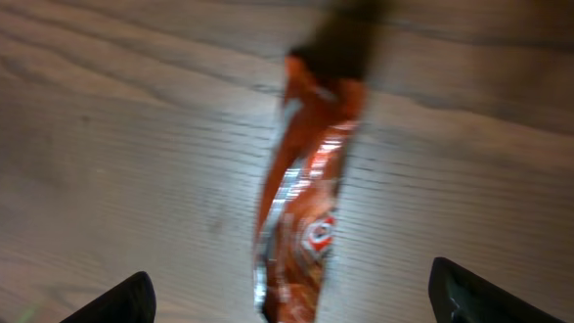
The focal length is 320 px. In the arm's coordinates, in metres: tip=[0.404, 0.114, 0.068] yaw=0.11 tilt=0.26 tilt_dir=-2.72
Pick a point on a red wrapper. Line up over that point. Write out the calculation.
Red wrapper: pixel (294, 175)
Where the gripper would land: (308, 208)
Error right in the image ~ -0.005 m
Error up in the image ~ 0.018 m
Image right, in the arm's axes = (cos(yaw), sin(yaw)) = (cos(0.11), sin(0.11)) = (0.994, 0.110)
Image up, in the arm's axes = (-sin(yaw), cos(yaw)) = (-0.110, 0.994)
Move = error right * image right + error up * image up = -0.005 * (0.994, 0.110) + 0.018 * (-0.110, 0.994) = (-0.007, 0.017) m
New position = tip + move = (0.404, 0.114) + (-0.007, 0.017) = (0.397, 0.131) m
Length of the move = sqrt((-0.007)**2 + 0.017**2) = 0.018 m
Lined up to begin with (within 0.02 m)? 0.018 < 0.02, so yes
